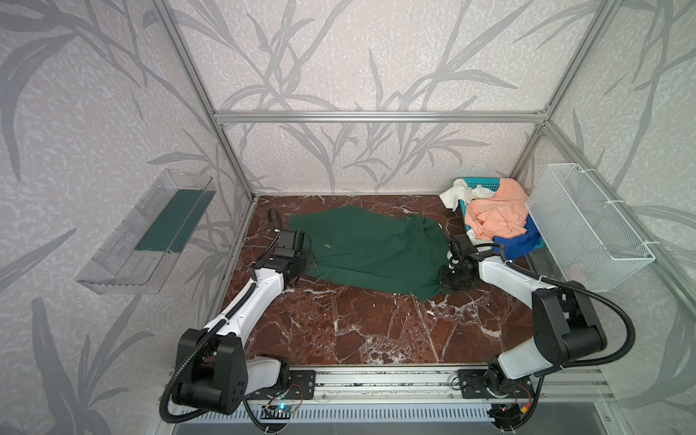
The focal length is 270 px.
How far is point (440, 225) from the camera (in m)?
1.091
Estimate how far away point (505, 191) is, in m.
1.156
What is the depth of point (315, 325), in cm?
86.2
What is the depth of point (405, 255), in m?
1.037
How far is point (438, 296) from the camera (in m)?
0.921
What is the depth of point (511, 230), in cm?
98.3
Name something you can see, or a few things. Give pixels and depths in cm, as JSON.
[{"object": "peach pink t-shirt", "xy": [502, 214], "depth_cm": 103.5}, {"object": "teal plastic laundry basket", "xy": [492, 184], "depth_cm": 117.3}]
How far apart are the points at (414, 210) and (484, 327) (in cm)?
53.0
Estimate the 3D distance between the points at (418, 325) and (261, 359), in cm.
48.5
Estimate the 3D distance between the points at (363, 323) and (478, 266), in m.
0.417
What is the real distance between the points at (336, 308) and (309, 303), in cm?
9.6
